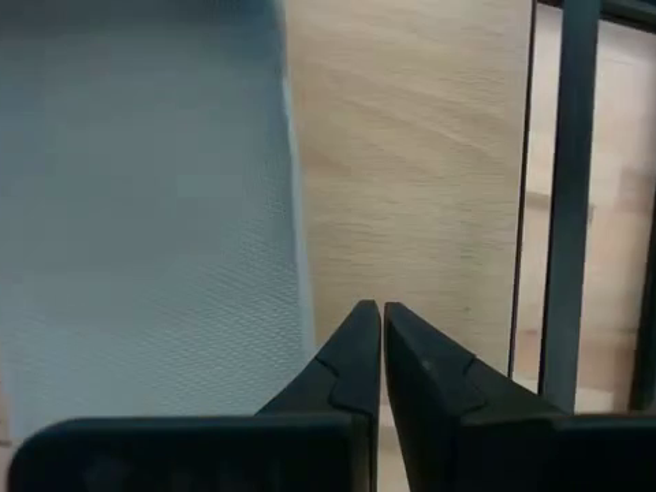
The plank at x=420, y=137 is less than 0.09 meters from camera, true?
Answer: no
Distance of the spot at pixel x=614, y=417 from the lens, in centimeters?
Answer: 3 centimeters
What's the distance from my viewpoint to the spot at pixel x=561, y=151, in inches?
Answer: 5 inches
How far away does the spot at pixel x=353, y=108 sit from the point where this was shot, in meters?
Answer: 0.15 meters
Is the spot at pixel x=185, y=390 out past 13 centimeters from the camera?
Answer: yes
